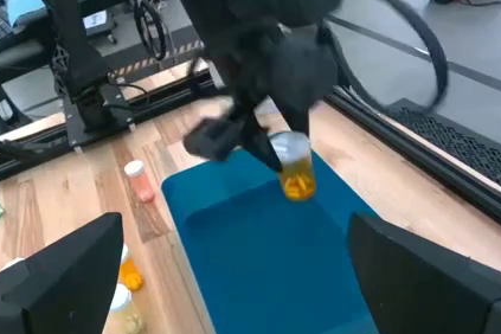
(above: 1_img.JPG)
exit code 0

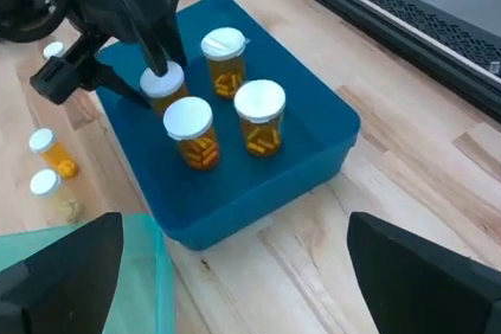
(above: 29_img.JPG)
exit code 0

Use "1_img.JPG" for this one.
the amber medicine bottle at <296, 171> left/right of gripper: right
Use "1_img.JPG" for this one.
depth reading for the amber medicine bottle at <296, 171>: 409 millimetres
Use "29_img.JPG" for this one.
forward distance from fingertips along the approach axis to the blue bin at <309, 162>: 187 millimetres
